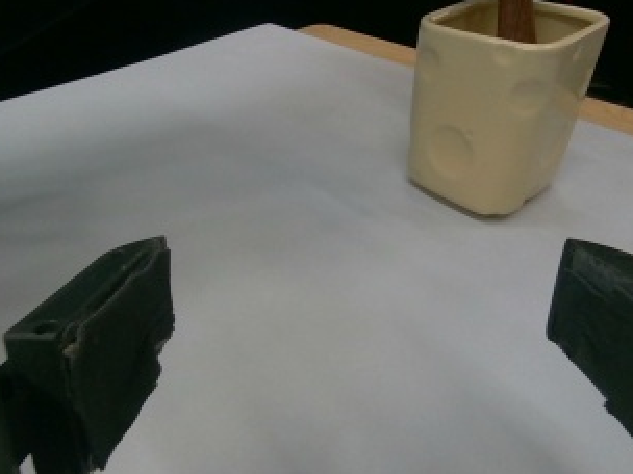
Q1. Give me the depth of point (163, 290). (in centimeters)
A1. Close to 8.5 cm.

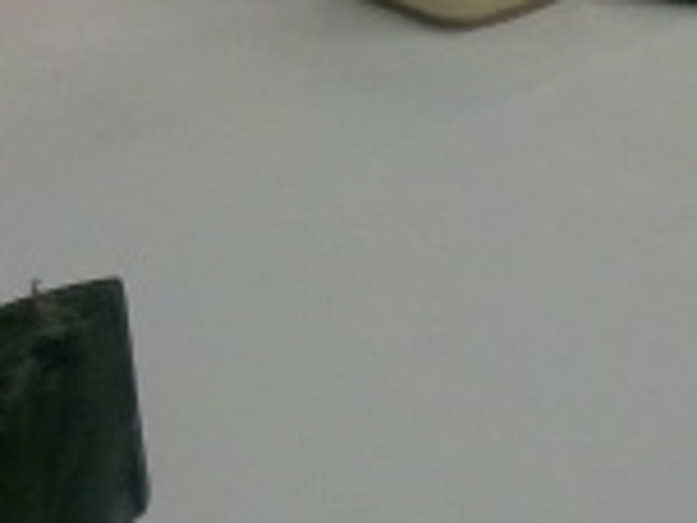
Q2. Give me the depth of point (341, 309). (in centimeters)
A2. Close to 24.0 cm.

